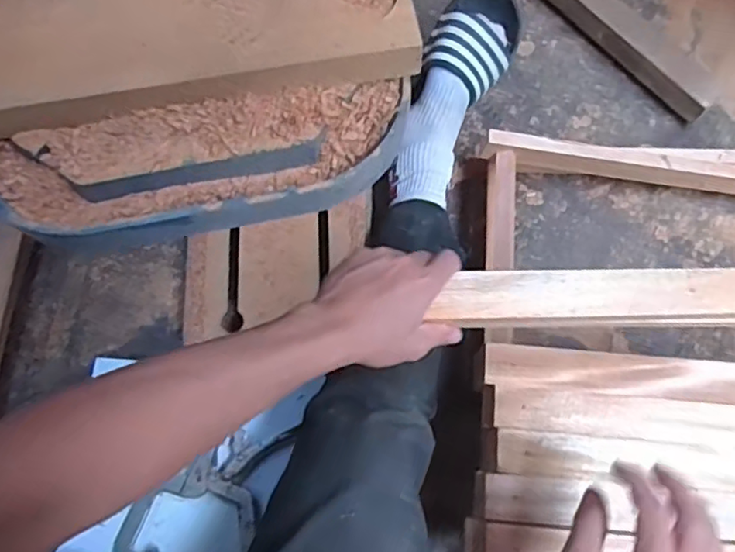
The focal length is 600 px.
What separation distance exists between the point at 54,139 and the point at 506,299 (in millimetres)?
346

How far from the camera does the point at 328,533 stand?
0.50 m

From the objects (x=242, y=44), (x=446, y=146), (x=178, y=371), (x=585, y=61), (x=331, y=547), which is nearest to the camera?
(x=242, y=44)

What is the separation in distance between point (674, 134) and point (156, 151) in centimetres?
81.3

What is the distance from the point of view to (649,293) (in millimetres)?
500

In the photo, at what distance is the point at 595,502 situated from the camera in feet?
1.41

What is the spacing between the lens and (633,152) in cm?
75.1

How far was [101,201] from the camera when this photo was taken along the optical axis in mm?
335

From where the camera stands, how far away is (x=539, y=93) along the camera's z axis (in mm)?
899

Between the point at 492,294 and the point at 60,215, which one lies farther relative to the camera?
the point at 492,294

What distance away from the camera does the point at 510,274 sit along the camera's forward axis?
1.652 feet

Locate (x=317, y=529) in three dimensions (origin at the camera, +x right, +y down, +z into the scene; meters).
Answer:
(-0.041, 0.207, 0.502)

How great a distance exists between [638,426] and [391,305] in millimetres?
294

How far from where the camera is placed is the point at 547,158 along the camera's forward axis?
755 mm

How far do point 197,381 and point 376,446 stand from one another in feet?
0.72

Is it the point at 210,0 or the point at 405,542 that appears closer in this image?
the point at 210,0

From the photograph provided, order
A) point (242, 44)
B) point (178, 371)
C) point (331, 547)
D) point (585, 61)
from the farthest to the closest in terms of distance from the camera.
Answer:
point (585, 61)
point (331, 547)
point (178, 371)
point (242, 44)

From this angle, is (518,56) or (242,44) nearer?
(242,44)

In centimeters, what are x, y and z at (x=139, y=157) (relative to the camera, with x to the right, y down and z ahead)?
(-12.1, -6.3, 32.2)

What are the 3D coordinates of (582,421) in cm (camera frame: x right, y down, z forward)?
(20.7, 13.9, 58.0)

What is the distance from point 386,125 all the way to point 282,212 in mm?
76

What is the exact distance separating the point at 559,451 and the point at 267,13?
0.46 meters

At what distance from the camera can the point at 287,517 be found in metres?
0.53
